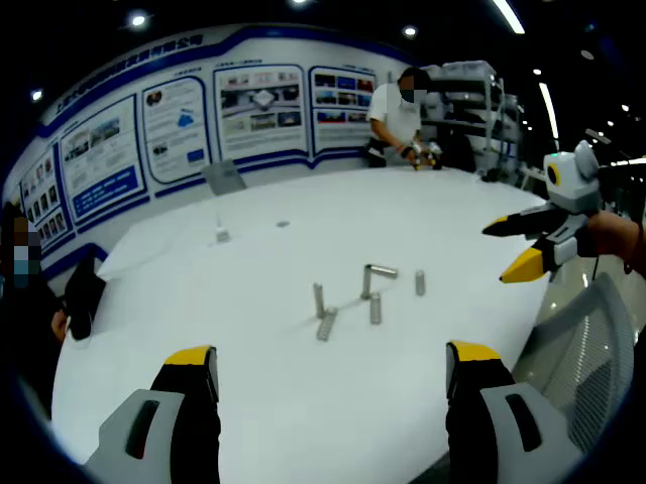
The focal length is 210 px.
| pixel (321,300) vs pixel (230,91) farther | pixel (230,91) |
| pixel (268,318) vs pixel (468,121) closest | pixel (268,318) |
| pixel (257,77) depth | 158 centimetres |
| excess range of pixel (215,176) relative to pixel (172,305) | 95 centimetres |
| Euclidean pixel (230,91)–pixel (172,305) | 214 centimetres |
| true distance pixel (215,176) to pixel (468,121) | 250 centimetres |
